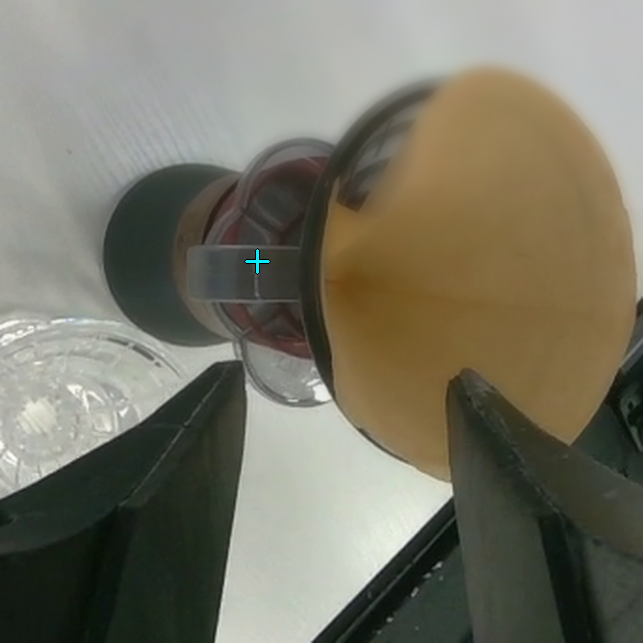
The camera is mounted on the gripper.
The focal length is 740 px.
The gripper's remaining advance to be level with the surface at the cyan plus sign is 37 mm.
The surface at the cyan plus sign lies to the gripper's left.
